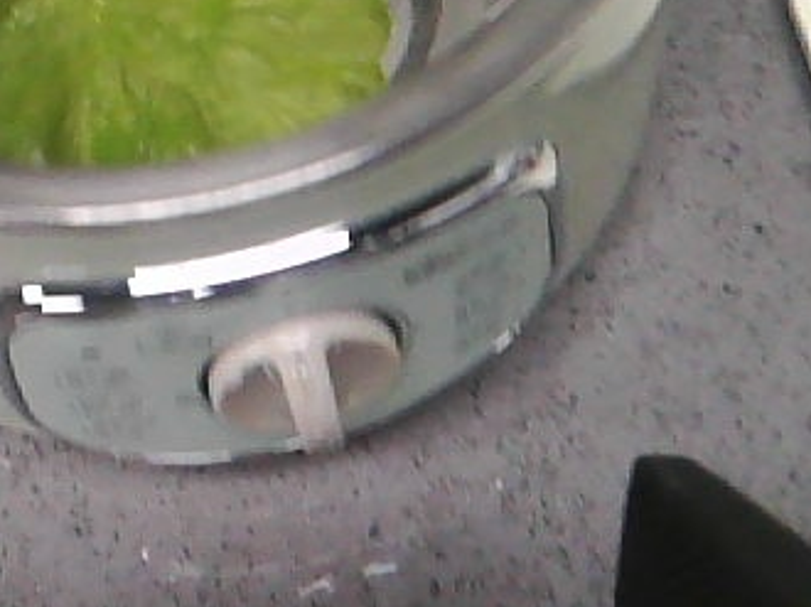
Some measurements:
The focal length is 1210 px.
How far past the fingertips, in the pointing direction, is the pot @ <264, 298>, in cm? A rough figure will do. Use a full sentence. The axial distance from the jaws to the pot @ <264, 298> is 10 centimetres.
